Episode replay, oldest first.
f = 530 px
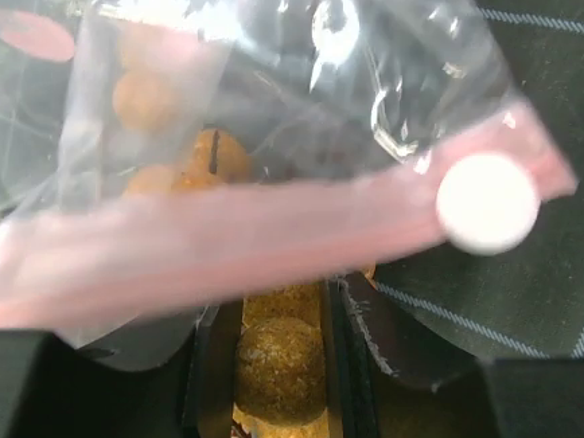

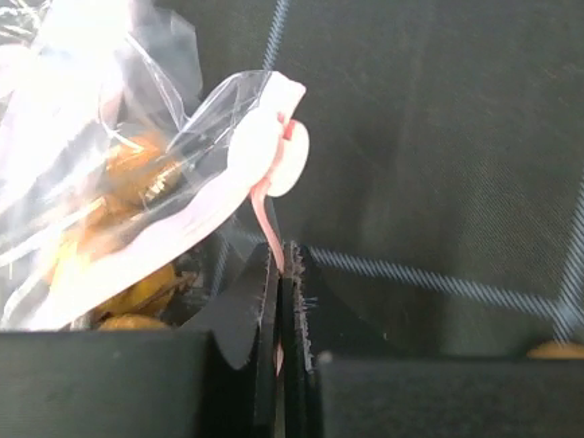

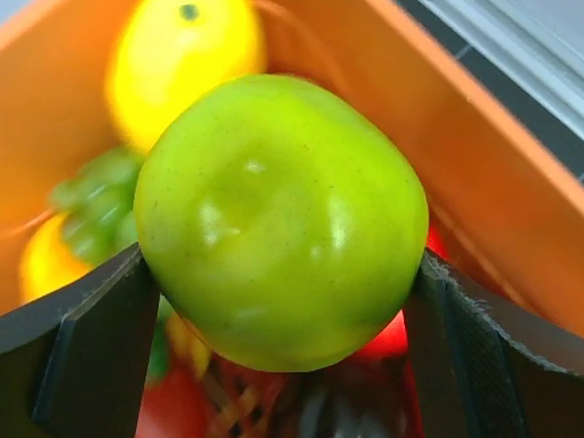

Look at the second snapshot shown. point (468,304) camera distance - 154 millimetres.
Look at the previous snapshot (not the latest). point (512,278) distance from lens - 151 millimetres.
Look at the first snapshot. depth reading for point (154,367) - 64 millimetres.
